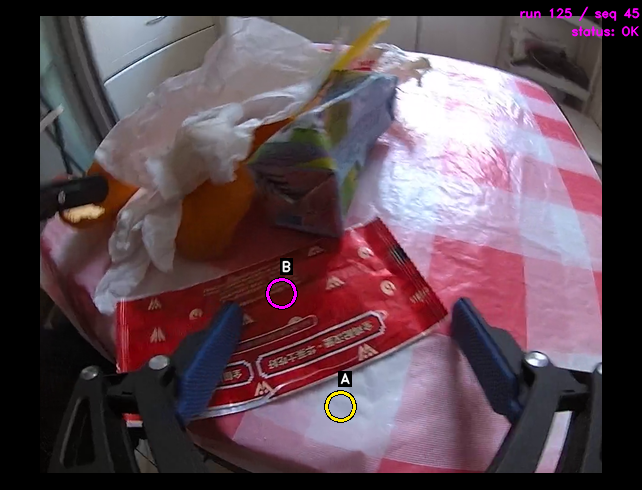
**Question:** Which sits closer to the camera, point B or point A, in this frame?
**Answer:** Point A

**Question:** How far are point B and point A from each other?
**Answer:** 0.057 metres

